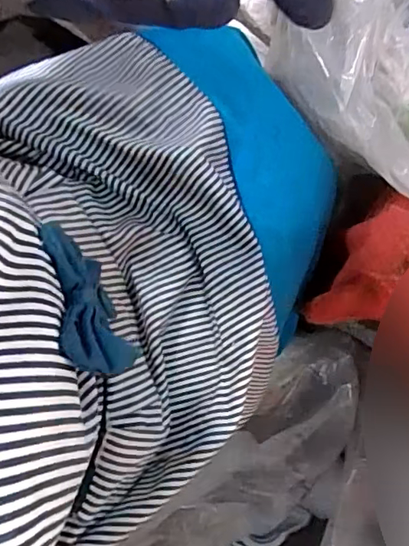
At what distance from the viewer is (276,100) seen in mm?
490

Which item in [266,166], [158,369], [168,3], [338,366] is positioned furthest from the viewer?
[338,366]

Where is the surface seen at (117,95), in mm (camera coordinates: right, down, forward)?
(-72, -152, 440)

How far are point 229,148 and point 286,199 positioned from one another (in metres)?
0.080

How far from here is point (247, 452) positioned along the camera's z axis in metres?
0.633

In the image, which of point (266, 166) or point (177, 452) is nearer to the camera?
point (177, 452)

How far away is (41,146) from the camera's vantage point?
1.440 feet

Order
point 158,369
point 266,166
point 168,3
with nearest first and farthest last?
point 168,3 < point 158,369 < point 266,166

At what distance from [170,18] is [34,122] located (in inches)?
10.49

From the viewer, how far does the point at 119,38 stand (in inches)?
18.24

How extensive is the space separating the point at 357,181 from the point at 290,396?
350 mm

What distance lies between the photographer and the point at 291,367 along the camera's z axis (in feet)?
2.187

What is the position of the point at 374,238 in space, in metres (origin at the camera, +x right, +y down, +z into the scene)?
(0.172, -0.036, 0.507)

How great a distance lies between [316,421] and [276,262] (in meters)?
0.257

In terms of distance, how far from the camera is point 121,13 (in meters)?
0.214

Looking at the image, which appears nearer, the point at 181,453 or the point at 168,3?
the point at 168,3

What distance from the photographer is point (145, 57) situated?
0.441m

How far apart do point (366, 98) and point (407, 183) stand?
0.290 ft

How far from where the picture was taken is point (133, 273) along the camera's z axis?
44.3cm

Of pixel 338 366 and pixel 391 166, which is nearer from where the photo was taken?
pixel 391 166

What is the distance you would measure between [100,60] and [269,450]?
1.530 ft

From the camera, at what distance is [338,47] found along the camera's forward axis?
1.504 ft

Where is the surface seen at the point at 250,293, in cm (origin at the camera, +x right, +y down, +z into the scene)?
(3.9, 1.5, 42.9)
